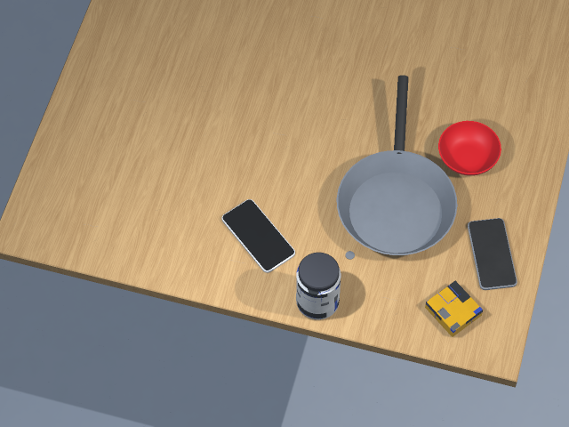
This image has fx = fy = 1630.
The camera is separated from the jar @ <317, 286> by 304 centimetres.
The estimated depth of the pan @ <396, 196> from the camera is 329 centimetres.
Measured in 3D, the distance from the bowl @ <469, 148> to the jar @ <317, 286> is 51 centimetres.
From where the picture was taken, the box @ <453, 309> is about 314 centimetres away.
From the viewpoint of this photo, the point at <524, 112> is 339 centimetres away.
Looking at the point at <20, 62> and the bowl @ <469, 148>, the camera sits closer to the bowl @ <469, 148>.
